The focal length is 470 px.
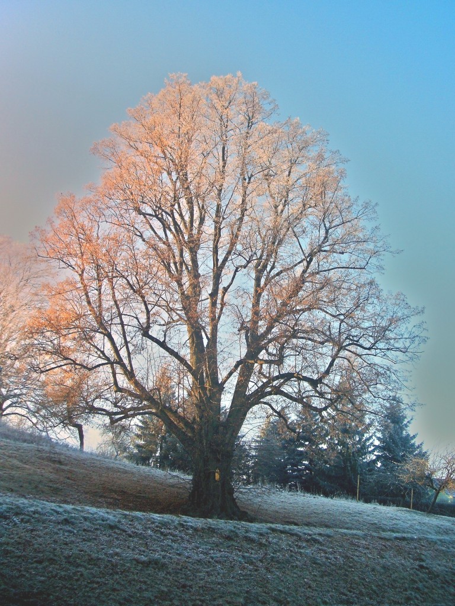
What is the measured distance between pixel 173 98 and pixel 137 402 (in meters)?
9.31

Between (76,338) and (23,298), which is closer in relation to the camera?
(76,338)

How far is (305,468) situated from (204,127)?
25077 millimetres

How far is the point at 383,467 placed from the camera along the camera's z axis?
32.1 meters

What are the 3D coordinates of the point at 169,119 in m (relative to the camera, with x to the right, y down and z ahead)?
(-1.78, -5.58, 14.17)

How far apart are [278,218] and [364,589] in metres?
8.79

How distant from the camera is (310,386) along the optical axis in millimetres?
12188

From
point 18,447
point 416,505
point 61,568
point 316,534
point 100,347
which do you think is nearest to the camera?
point 61,568

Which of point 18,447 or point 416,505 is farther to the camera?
point 416,505

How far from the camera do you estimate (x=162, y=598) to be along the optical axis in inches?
217

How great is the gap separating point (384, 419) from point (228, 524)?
5.25 m

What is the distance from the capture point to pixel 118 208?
13.2 m

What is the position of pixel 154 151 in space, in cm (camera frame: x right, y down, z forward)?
(-219, -458, 1404)

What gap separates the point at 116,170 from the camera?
13578 mm

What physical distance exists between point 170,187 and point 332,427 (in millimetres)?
8165

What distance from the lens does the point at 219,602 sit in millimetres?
5750

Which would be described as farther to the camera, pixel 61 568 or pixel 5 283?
pixel 5 283

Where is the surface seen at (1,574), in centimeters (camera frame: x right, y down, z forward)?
(-248, 299, 512)

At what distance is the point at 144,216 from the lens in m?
13.5

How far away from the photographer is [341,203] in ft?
43.5

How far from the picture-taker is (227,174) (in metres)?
13.6

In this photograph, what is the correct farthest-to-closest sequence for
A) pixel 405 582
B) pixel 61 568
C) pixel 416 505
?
1. pixel 416 505
2. pixel 405 582
3. pixel 61 568

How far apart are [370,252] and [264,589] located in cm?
928
